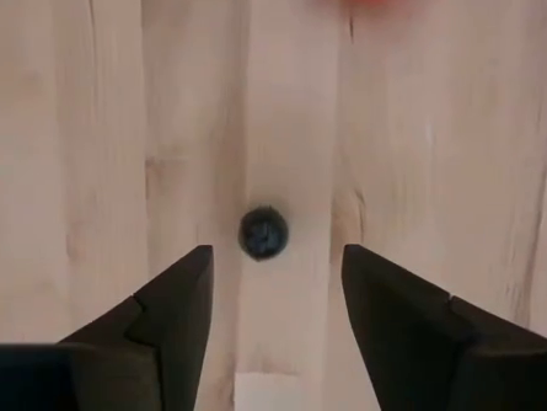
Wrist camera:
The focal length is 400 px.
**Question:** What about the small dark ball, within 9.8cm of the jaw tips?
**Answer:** yes

